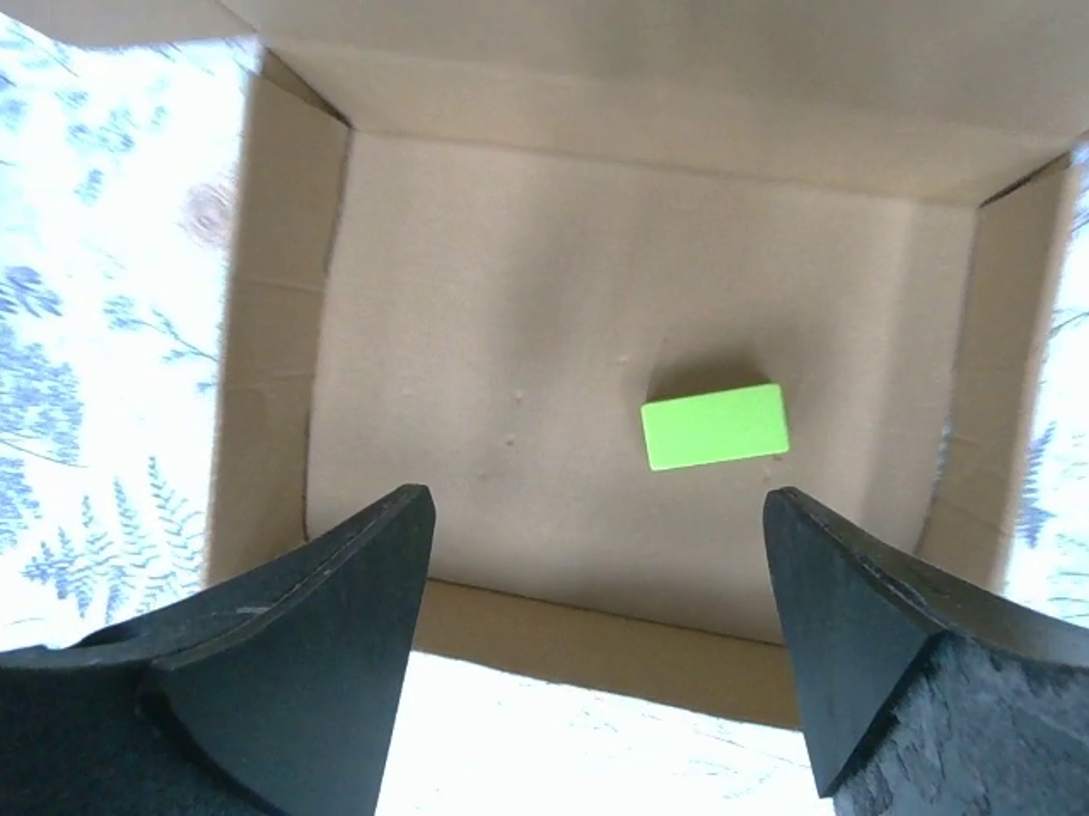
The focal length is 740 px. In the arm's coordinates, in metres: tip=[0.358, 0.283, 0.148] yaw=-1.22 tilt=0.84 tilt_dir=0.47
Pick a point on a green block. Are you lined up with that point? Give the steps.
Green block: at (717, 427)
Spot straight below the gripper: (644, 449)
Offset right in the picture ≈ 0.027 m
Offset up in the picture ≈ 0.008 m
Picture right, in the arm's axes = (cos(yaw), sin(yaw)) = (cos(-1.22), sin(-1.22)) = (0.344, -0.939)
Picture up, in the arm's axes = (-sin(yaw), cos(yaw)) = (0.939, 0.344)
Move = offset right × picture right + offset up × picture up = 0.027 × (0.344, -0.939) + 0.008 × (0.939, 0.344) = (0.017, -0.023) m
Target = tip + move = (0.358, 0.283) + (0.017, -0.023) = (0.375, 0.260) m
Distance to move = √(0.017² + (-0.023)²) = 0.029 m
Lined up (within 0.02 m)? 0.029 ≥ 0.02, so no
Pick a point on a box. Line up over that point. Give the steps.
Box: at (611, 202)
Spot straight below the gripper: (644, 449)
Offset right in the picture ≈ -0.013 m
Offset up in the picture ≈ 0.094 m
Picture right, in the arm's axes = (cos(yaw), sin(yaw)) = (cos(-1.22), sin(-1.22)) = (0.344, -0.939)
Picture up, in the arm's axes = (-sin(yaw), cos(yaw)) = (0.939, 0.344)
Move = offset right × picture right + offset up × picture up = -0.013 × (0.344, -0.939) + 0.094 × (0.939, 0.344) = (0.084, 0.045) m
Target = tip + move = (0.358, 0.283) + (0.084, 0.045) = (0.442, 0.328) m
Distance to move = √(0.084² + 0.045²) = 0.095 m
Lined up already (within 0.02 m)? 0.095 ≥ 0.02, so no
